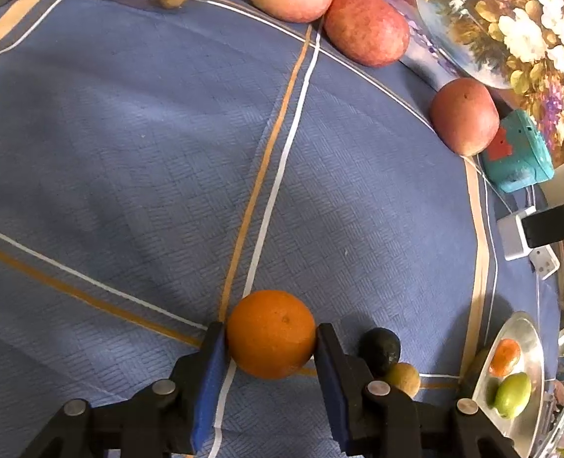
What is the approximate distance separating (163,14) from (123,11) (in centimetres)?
3.0

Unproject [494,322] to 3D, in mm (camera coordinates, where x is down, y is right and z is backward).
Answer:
(88, 213, -235)

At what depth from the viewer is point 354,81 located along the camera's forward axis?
22.4 cm

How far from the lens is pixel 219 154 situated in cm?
15.2

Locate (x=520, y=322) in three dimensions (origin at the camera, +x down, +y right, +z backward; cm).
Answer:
(8.5, 23.7, -21.8)

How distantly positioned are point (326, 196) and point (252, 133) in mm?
56

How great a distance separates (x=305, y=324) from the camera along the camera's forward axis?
0.366 ft

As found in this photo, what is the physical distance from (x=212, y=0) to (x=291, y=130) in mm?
138

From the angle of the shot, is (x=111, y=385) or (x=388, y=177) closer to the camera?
(x=111, y=385)

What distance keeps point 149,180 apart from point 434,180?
219 mm

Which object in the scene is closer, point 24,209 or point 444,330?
point 24,209

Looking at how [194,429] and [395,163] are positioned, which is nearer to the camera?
[194,429]

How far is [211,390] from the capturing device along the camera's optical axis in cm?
8.4

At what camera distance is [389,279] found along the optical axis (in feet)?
0.591

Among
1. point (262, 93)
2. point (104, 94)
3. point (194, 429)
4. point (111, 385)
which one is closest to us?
point (194, 429)

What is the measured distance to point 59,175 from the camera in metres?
0.112

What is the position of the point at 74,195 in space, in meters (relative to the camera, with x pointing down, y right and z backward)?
(-0.017, -0.093, -0.113)

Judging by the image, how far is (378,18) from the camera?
19.7cm

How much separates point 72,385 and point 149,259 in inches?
2.63

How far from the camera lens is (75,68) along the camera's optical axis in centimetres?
12.6

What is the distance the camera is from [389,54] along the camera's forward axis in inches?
8.61

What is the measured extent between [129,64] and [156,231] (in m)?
0.106

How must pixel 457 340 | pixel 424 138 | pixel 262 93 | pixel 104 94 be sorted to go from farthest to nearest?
pixel 424 138 > pixel 457 340 > pixel 262 93 > pixel 104 94
